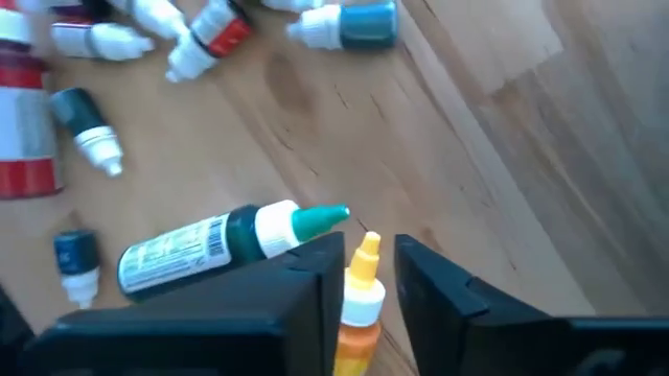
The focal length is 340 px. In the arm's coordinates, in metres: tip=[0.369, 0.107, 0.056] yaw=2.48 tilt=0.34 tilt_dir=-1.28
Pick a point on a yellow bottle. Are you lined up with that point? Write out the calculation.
Yellow bottle: pixel (363, 287)
Where the gripper would land: (397, 206)
Gap right in the picture ≈ -0.008 m
Gap up in the picture ≈ -0.025 m
Picture right, in the arm's axes = (cos(yaw), sin(yaw)) = (cos(2.48), sin(2.48)) = (-0.789, 0.614)
Picture up, in the arm's axes = (-sin(yaw), cos(yaw)) = (-0.614, -0.789)
Move = gap right × picture right + gap up × picture up = -0.008 × (-0.789, 0.614) + (-0.025) × (-0.614, -0.789) = (0.022, 0.015) m
New position = tip + move = (0.369, 0.107) + (0.022, 0.015) = (0.391, 0.122) m
Length of the move = √(0.022² + 0.015²) = 0.027 m
Lined up (within 0.02 m)? 0.027 ≥ 0.02, so no
